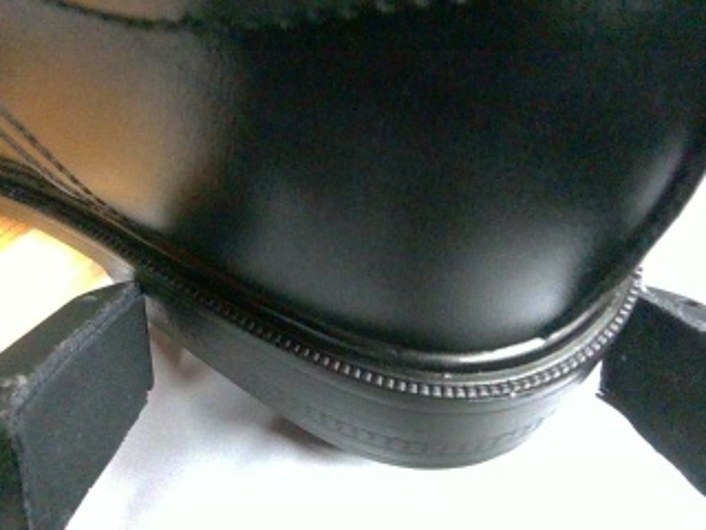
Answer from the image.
camera depth of pixel [115, 202] - 0.08 metres
camera depth of pixel [69, 332] - 0.07 metres
camera depth of pixel [54, 109] - 0.07 metres
camera depth of pixel [493, 327] - 0.07 metres
camera depth of pixel [221, 431] - 0.11 metres
